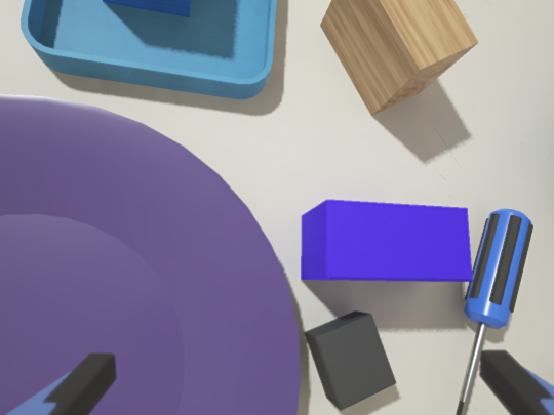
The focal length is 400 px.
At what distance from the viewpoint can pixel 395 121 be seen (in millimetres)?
230

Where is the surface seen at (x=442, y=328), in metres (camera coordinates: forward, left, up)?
(0.212, -0.090, -0.066)

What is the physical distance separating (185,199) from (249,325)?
6.5 centimetres

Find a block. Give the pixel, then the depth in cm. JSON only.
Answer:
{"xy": [385, 242], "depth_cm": 16.5}

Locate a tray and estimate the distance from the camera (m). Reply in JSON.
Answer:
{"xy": [154, 36], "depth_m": 0.208}

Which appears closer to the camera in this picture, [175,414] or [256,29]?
[175,414]

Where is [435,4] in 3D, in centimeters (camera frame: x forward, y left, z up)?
(18.4, -7.5, 9.6)

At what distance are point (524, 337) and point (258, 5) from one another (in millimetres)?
241

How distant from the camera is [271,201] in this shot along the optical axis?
20.7 centimetres

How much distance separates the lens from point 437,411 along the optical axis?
20.4 cm

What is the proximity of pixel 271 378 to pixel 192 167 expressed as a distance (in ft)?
0.34

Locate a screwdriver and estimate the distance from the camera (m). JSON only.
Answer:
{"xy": [493, 285], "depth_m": 0.200}

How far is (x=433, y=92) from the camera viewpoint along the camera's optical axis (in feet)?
0.78

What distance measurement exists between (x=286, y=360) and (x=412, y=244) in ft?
0.25

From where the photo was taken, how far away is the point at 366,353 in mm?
180

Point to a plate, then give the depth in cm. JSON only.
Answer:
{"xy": [121, 282], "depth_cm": 18.4}

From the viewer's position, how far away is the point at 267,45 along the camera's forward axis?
0.681 ft

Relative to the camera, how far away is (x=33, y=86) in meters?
0.20

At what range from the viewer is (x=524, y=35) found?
26.0 centimetres
